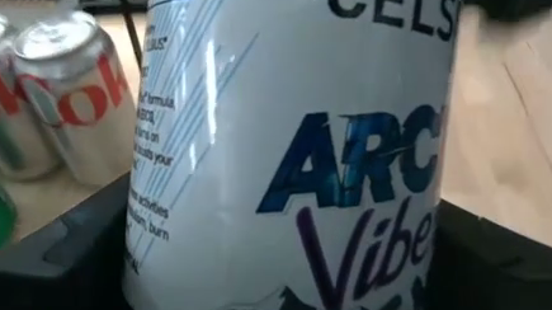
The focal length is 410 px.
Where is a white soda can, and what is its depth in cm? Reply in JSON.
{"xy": [317, 109], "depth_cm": 5.9}
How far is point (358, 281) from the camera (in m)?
0.06
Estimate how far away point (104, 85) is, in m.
0.27
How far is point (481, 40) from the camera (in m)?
0.47
